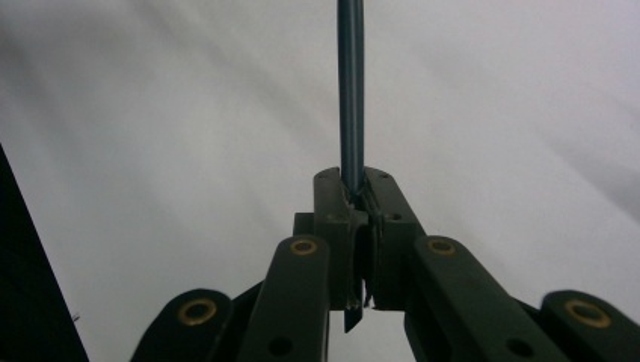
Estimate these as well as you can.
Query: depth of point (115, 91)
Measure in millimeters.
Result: 219
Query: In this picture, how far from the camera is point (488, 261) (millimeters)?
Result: 176
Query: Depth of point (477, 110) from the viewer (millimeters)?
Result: 215
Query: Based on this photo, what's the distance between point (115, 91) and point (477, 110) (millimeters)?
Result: 242
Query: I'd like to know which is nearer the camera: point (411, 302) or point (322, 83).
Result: point (411, 302)
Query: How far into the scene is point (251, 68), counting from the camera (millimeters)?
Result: 227
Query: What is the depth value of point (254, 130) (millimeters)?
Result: 207
